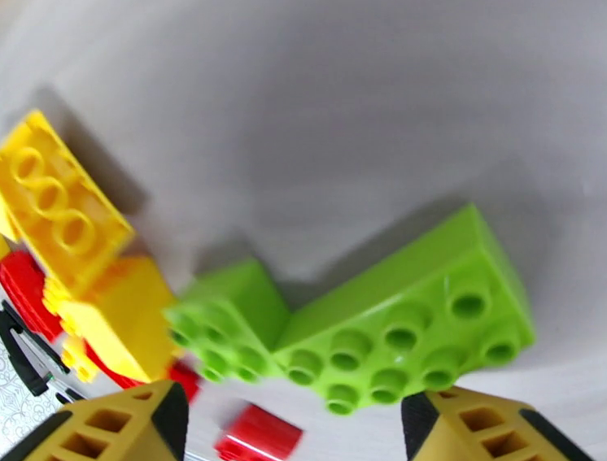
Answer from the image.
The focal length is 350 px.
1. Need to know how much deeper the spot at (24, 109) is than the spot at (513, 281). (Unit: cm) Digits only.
4.4
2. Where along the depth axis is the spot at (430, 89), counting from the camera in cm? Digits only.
6.1
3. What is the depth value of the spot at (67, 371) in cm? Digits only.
28.7
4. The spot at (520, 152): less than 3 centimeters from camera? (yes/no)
no
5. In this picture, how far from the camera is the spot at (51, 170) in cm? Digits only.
9.2
